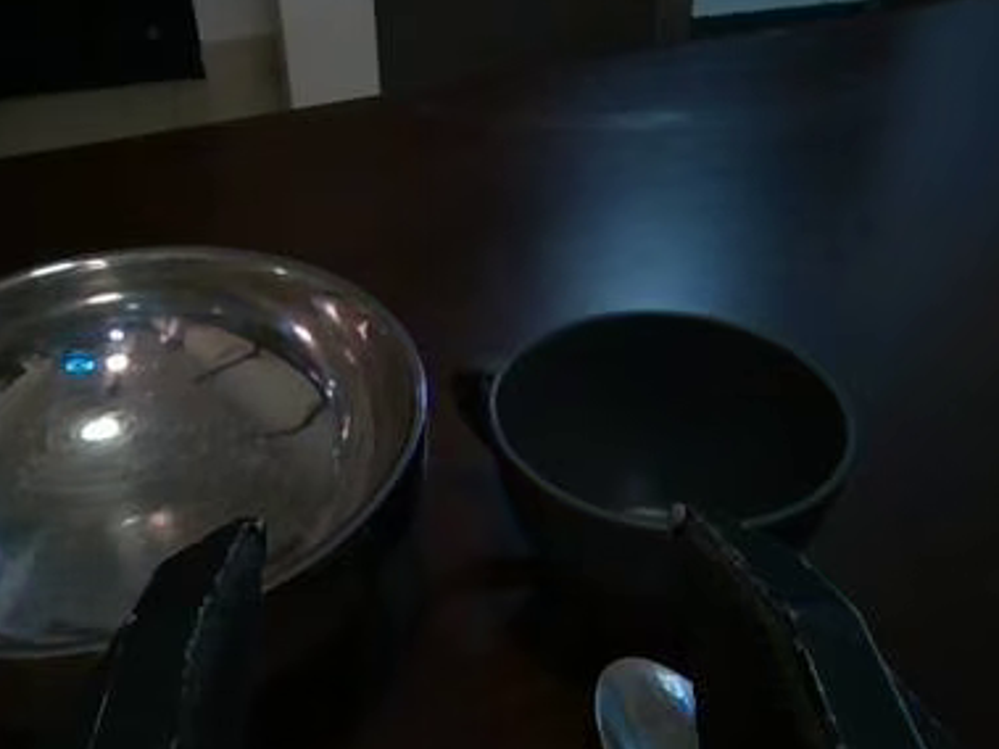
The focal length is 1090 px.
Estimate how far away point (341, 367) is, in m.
0.329
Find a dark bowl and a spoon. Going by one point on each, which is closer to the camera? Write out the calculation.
Dark bowl: at (736, 418), depth: about 33.1 cm
Spoon: at (644, 700), depth: about 28.2 cm
Compare the depths: 28.2 < 33.1
Answer: spoon
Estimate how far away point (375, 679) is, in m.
0.312
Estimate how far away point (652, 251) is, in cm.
48.8
